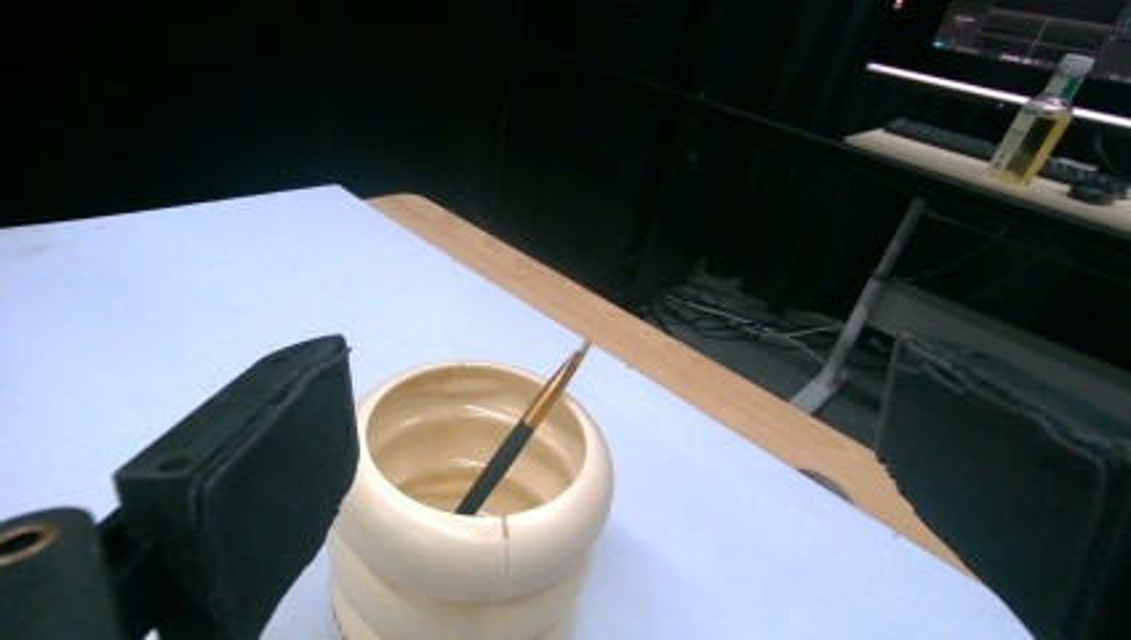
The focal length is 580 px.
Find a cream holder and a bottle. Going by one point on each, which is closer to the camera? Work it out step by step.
Cream holder: pixel (446, 574), depth ≈ 17.5 cm
Bottle: pixel (1041, 118), depth ≈ 96.8 cm
Comparison: 17.5 < 96.8
Closer: cream holder
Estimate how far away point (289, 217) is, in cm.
53.8
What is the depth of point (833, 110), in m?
1.797
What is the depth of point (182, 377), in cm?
33.8
